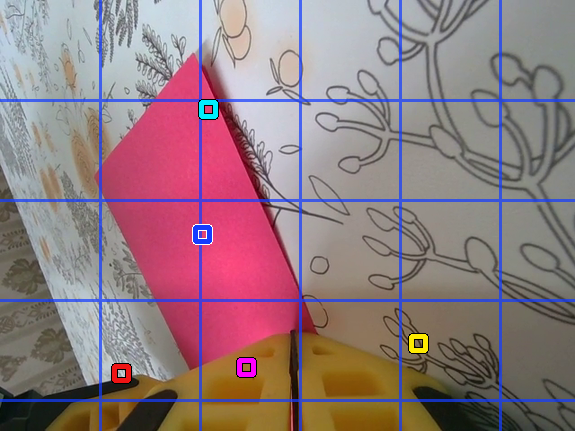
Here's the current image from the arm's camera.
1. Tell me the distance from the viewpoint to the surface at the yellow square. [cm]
Approx. 6.5 centimetres
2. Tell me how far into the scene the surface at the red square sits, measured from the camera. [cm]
Approx. 31.6 centimetres
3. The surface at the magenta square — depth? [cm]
Approx. 7.1 centimetres
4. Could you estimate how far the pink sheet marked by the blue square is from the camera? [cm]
Approx. 11.4 centimetres
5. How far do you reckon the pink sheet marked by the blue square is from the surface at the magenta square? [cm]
Approx. 5.3 centimetres
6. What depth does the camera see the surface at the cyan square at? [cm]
Approx. 9.0 centimetres
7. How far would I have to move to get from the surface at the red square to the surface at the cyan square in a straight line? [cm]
Approx. 31.3 centimetres
